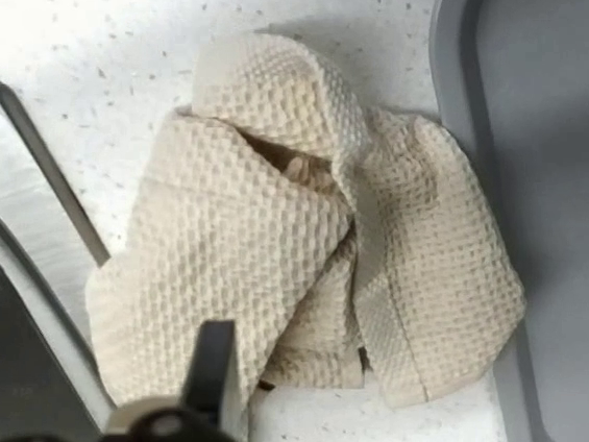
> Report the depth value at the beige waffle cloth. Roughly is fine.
0.26 m
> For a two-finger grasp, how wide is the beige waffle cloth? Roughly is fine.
0.14 m
